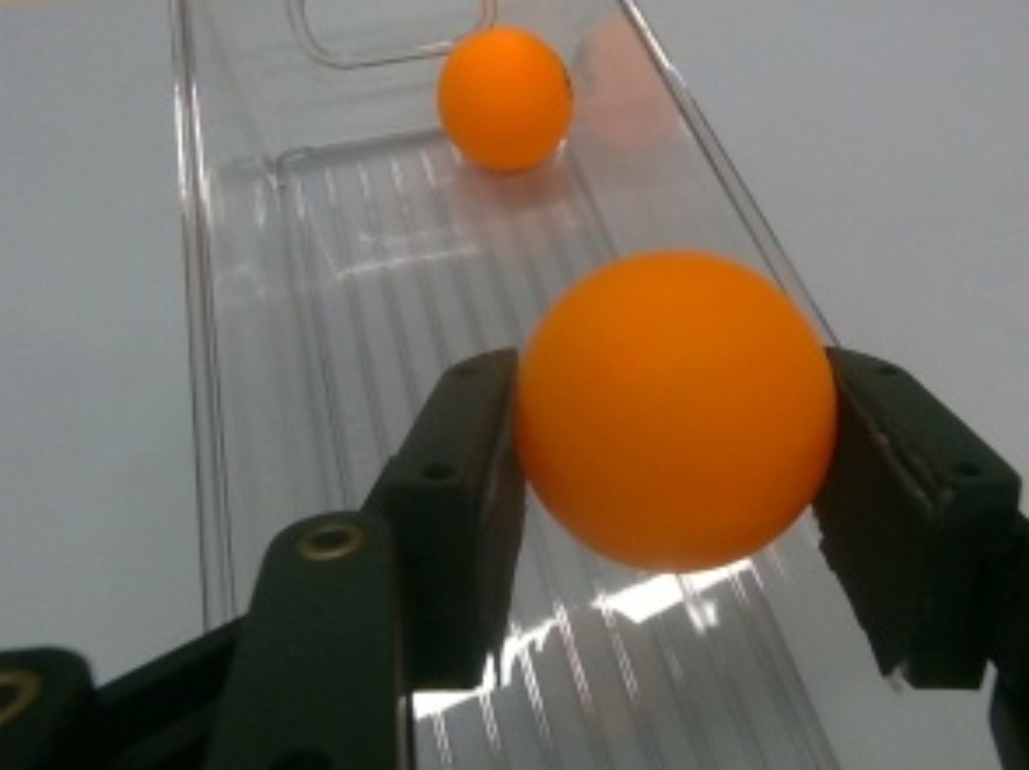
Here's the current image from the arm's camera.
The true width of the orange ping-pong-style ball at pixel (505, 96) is 0.038 m.
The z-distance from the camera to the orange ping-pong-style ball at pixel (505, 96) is 0.213 m.
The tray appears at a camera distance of 0.224 m.
